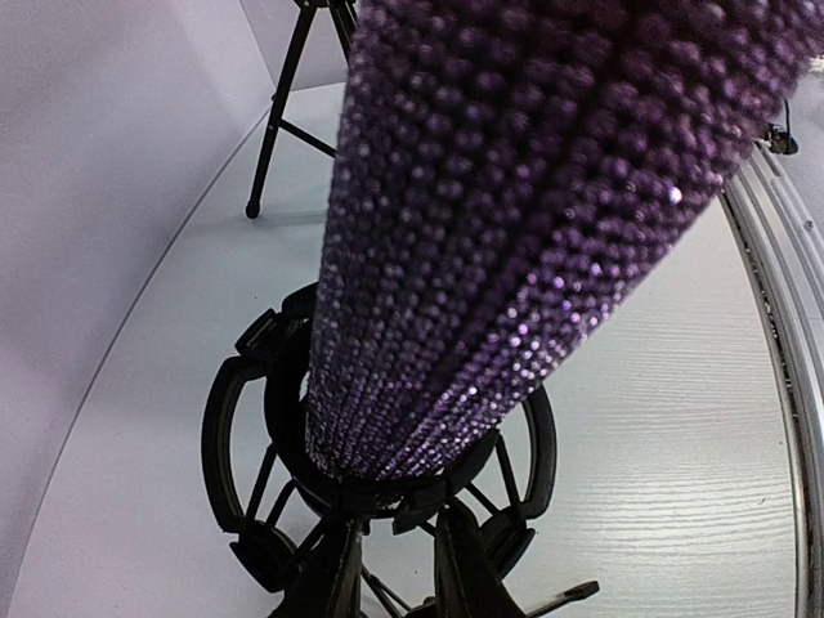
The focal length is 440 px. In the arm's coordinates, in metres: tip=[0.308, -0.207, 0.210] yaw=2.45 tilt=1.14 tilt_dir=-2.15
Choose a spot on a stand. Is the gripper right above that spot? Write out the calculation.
Stand: pixel (341, 22)
Spot straight below the gripper: (477, 573)
Gap right in the picture ≈ -0.038 m
Gap up in the picture ≈ 0.333 m
Picture right, in the arm's axes = (cos(yaw), sin(yaw)) = (cos(2.45), sin(2.45)) = (-0.770, 0.638)
Picture up, in the arm's axes = (-sin(yaw), cos(yaw)) = (-0.638, -0.770)
Move = gap right × picture right + gap up × picture up = -0.038 × (-0.770, 0.638) + 0.333 × (-0.638, -0.770) = (-0.183, -0.281) m
Target = tip + move = (0.308, -0.207) + (-0.183, -0.281) = (0.125, -0.488) m
Length of the move = √((-0.183)² + (-0.281)²) = 0.335 m
Lined up (within 0.02 m)? 0.335 ≥ 0.02, so no
